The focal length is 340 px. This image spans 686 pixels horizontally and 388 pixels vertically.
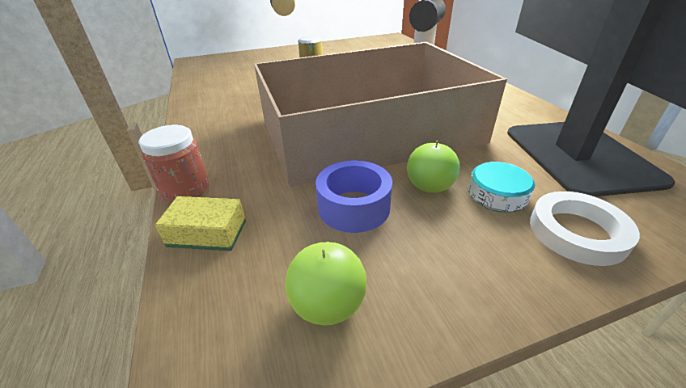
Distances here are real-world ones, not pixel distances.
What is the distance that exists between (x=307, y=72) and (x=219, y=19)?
0.608 meters

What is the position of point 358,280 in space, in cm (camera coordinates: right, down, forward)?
(1.5, 8.2, 32.2)

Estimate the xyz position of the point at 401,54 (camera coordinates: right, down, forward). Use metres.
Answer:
(0.129, -0.307, 0.748)

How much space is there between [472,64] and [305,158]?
36.4 centimetres

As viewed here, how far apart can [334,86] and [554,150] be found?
0.443 meters

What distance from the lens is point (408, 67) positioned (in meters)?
0.771

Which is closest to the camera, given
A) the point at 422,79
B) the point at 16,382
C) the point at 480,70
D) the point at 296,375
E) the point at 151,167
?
the point at 296,375

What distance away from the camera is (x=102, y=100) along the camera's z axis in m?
1.798

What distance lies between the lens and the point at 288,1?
0.892m

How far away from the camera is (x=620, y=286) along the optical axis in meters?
0.377

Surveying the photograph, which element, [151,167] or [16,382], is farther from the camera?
[16,382]

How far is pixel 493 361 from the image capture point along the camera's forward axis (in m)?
0.316

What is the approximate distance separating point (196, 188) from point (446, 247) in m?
0.369

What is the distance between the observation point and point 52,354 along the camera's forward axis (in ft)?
4.298

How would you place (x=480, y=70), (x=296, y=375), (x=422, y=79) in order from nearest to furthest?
(x=296, y=375), (x=480, y=70), (x=422, y=79)

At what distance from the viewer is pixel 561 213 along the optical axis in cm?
47.4

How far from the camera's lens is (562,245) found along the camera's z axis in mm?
407

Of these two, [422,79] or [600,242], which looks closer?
[600,242]

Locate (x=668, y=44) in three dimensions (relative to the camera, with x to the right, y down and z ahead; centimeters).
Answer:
(40.8, -18.7, 42.6)

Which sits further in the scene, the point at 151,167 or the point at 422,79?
the point at 422,79

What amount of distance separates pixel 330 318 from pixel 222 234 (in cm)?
18.2

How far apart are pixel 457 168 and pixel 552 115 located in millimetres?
384

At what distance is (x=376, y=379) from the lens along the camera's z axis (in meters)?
0.306
